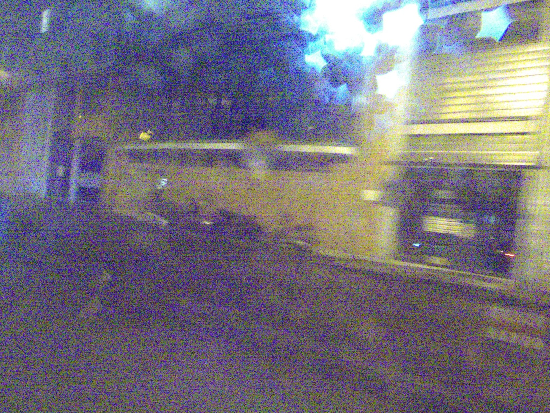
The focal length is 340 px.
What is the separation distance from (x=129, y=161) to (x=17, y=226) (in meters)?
7.53

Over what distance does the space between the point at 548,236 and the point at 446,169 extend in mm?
2881

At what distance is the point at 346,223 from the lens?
10.7 metres

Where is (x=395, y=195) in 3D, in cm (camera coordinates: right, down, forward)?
(353, -31, 1002)

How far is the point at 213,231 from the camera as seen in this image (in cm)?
1220

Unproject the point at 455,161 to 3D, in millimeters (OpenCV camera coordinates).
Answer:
(5042, -1206, 9632)

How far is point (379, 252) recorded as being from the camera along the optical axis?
10.1 metres

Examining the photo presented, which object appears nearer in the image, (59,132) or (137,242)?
(137,242)

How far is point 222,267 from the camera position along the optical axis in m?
7.35

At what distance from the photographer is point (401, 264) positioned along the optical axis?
32.8ft

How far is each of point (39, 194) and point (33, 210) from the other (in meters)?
11.8

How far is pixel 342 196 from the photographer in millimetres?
10810

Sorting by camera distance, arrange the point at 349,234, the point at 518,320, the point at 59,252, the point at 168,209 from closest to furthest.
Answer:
the point at 518,320 → the point at 59,252 → the point at 349,234 → the point at 168,209

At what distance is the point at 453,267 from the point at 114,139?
1620 cm

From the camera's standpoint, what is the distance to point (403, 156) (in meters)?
10.2

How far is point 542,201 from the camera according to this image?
8135mm

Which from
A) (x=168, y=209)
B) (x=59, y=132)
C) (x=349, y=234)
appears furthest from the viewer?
(x=59, y=132)

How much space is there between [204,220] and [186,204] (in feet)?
5.82

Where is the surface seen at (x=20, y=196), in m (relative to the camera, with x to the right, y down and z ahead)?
(-17.51, -0.66, 22.91)

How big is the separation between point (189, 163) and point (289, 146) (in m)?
5.26

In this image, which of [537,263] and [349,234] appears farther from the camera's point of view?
[349,234]

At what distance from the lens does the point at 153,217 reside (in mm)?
14000

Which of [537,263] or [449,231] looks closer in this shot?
[537,263]
